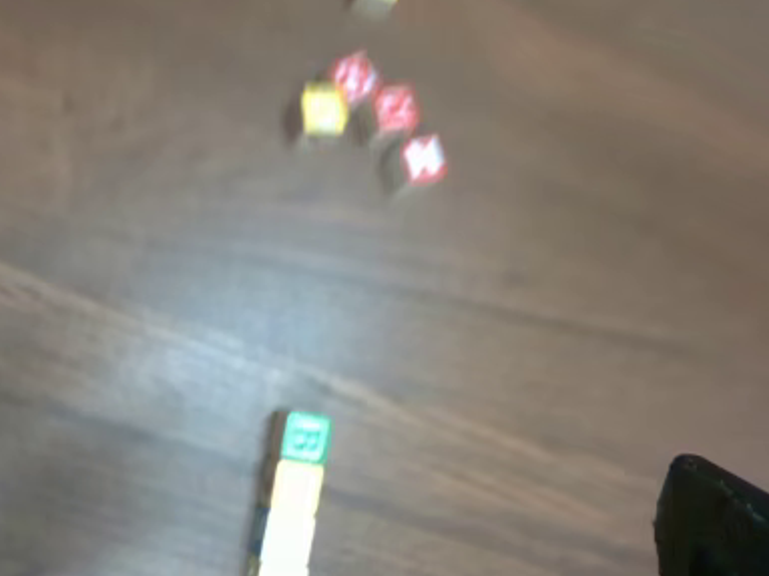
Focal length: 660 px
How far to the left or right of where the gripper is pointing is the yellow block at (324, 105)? right: 1.3 centimetres
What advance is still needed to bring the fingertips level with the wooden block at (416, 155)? about 39.1 centimetres
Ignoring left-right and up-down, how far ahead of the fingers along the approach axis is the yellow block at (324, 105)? about 39.2 centimetres
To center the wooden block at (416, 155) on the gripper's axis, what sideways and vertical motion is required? right: 8.0 centimetres, then down: 6.9 centimetres
